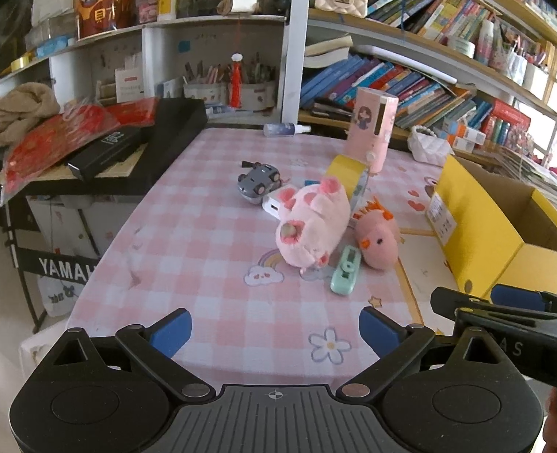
| the empty yellow box @ column 473, row 226 distance to camera (inches) | 11.0 |
| the point at column 295, row 329 distance to camera (inches) | 9.4 |
| the point at column 328, row 181 distance to camera (inches) | 11.3 |
| the pink checked cloth @ column 188, row 248 distance to camera (inches) | 12.3 |
